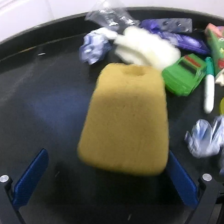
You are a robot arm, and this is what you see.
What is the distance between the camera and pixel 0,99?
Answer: 172 mm
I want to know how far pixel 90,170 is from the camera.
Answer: 116 mm
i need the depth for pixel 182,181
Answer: 76 mm
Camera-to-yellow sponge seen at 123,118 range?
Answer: 107 mm
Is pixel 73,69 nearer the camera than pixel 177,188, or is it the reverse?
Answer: Pixel 177,188
